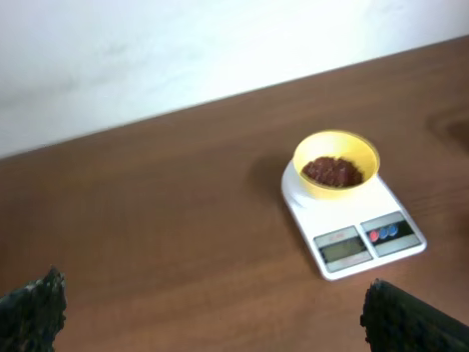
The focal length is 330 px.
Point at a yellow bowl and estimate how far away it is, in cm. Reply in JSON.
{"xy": [331, 143], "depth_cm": 52.5}
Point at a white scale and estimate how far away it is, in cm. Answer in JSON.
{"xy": [362, 234], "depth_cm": 46.8}
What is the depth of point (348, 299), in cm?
43.0
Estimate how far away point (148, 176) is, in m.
0.628
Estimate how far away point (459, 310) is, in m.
0.403
